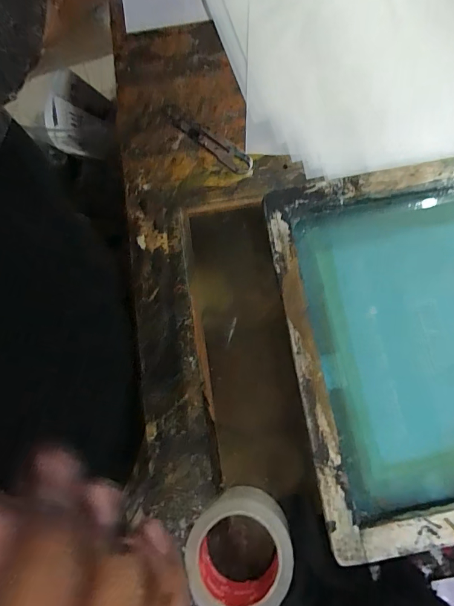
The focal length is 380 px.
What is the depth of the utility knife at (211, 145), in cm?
53.0
